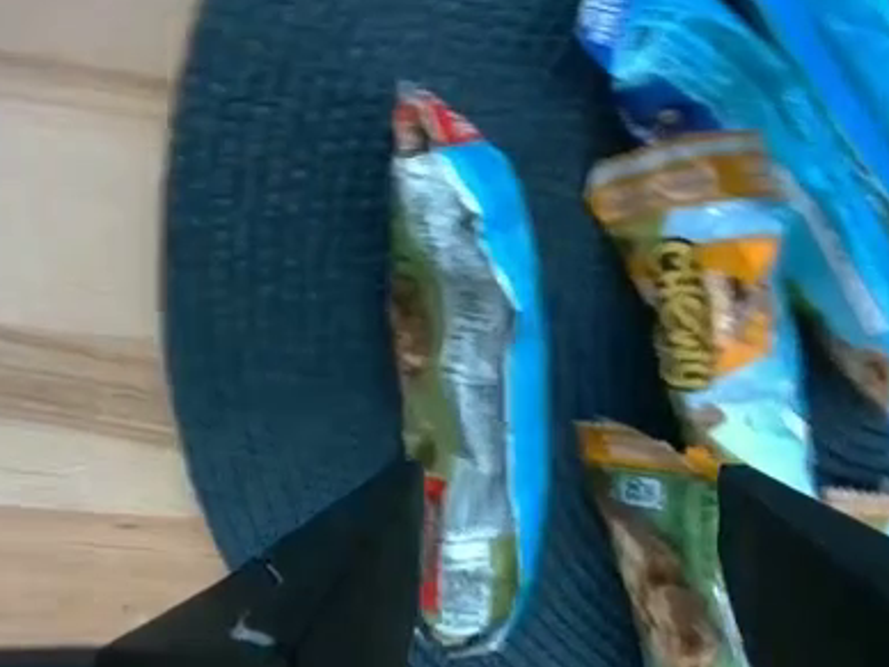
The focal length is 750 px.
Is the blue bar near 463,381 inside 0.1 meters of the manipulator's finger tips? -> yes
